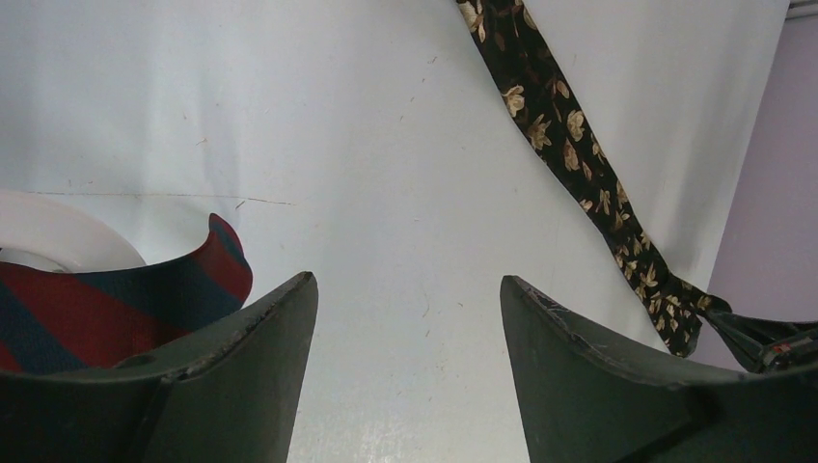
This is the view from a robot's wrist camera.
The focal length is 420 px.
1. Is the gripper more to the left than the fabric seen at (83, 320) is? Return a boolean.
false
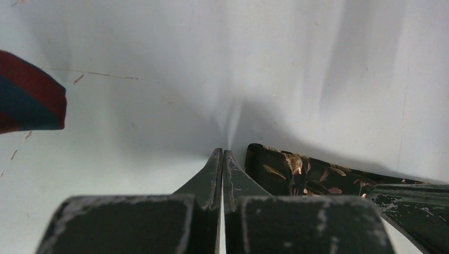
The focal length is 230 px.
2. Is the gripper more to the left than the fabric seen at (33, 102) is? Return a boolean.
false
